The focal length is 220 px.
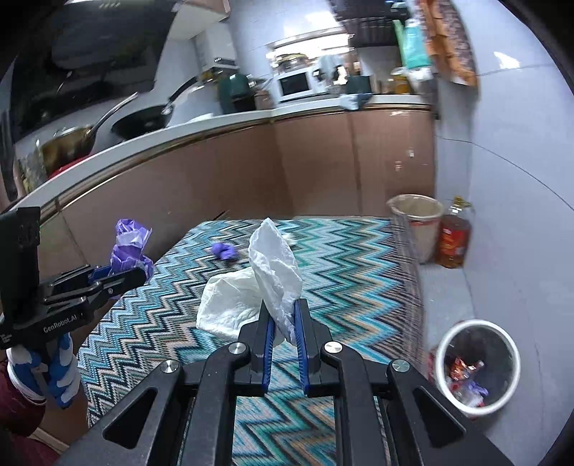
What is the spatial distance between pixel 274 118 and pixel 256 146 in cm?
27.8

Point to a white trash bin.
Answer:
[479,324]

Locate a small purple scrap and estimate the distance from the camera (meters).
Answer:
(224, 251), 0.453 meters

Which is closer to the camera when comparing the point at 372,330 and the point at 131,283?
the point at 131,283

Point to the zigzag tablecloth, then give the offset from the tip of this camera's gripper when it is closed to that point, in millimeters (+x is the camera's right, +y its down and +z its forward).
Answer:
[352, 258], offset (120, -21, 250)

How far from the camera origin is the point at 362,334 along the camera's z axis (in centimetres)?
24.7

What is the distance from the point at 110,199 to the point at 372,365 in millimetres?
634

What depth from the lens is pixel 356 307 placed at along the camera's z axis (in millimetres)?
289

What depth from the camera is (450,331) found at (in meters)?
0.39

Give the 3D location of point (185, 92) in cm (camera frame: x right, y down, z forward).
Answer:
(-68.6, -110.3, 114.1)

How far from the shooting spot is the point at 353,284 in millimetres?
326

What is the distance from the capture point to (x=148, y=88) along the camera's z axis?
83.7 cm

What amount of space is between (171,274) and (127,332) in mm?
176

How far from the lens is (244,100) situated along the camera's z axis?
3.863 ft

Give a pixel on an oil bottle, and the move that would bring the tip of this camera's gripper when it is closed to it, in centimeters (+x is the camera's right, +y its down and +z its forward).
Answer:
(454, 237), offset (77.8, -9.5, 65.9)

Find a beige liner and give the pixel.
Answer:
(416, 215)

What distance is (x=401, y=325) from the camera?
0.24 m

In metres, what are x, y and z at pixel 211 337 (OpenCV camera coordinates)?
(-0.107, 0.129, 0.295)

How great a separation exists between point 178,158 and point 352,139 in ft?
2.87

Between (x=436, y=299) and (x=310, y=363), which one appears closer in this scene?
(x=310, y=363)

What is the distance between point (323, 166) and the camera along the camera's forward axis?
1200 mm

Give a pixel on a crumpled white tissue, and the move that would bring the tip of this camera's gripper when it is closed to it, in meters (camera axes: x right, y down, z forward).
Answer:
(266, 280), offset (-0.010, -0.021, -0.019)

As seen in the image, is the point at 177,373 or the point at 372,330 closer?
the point at 177,373
